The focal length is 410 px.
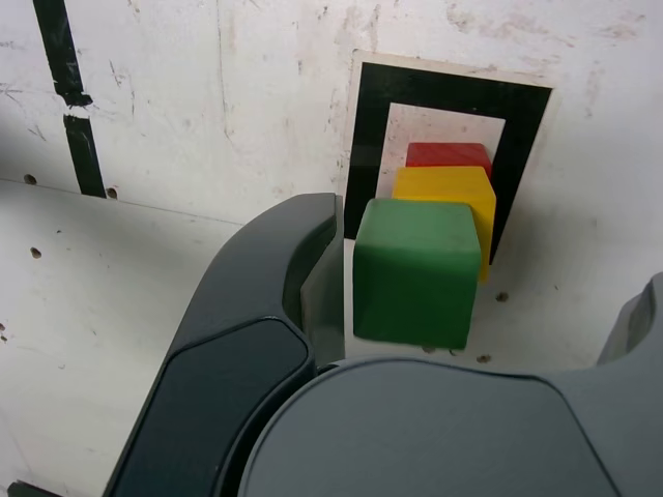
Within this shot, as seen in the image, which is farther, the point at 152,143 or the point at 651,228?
the point at 152,143

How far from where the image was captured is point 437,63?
20.6cm

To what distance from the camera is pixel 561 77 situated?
7.77 inches

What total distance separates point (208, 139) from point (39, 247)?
0.623 feet

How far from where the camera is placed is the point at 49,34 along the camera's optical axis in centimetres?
23.7

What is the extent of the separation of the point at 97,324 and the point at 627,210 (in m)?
0.408

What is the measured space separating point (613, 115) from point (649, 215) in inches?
2.48

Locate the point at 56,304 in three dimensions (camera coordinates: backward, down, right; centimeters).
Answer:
(-35.8, 5.0, -24.3)

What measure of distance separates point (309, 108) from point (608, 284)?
8.27 inches

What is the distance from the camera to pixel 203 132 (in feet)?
0.817

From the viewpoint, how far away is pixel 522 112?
0.209m

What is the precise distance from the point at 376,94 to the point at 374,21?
3.5cm

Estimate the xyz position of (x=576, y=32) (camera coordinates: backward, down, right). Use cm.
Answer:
(-18.7, -10.1, 11.6)

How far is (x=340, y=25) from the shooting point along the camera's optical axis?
0.205 m

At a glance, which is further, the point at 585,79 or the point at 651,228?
the point at 651,228

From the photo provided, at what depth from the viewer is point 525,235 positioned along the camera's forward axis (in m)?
0.242

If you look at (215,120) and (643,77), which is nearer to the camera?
(643,77)

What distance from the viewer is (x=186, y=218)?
0.934 feet

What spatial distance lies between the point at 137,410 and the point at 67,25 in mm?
355

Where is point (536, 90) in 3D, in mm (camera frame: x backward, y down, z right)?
(-203, -80, 105)

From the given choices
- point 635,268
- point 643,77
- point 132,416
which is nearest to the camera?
point 643,77

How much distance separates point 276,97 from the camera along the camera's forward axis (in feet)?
0.755

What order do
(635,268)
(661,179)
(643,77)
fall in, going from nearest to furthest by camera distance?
(643,77)
(661,179)
(635,268)
